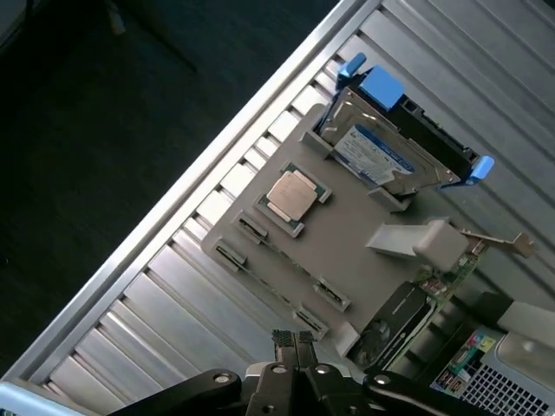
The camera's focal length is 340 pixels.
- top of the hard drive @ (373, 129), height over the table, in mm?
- 163 millimetres
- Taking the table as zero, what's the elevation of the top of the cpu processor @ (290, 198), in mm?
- 25 millimetres
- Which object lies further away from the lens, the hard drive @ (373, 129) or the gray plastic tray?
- The gray plastic tray
